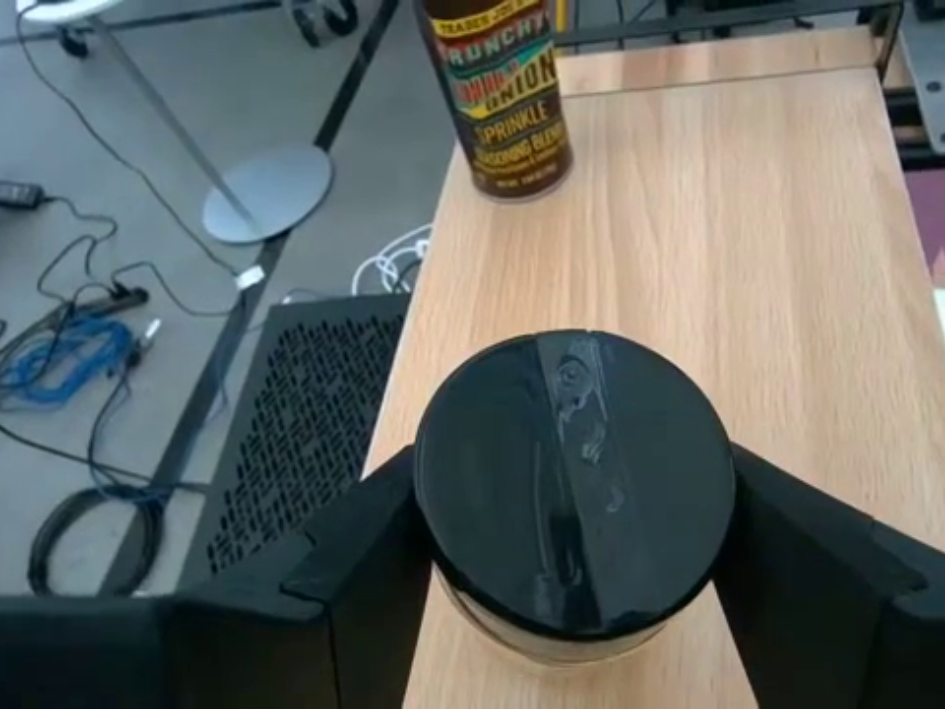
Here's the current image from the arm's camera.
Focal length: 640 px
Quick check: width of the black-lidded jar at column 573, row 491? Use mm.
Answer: 44 millimeters
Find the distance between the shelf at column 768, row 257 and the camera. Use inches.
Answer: 9.5 inches
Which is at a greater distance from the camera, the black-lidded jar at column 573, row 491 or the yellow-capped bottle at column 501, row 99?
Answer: the yellow-capped bottle
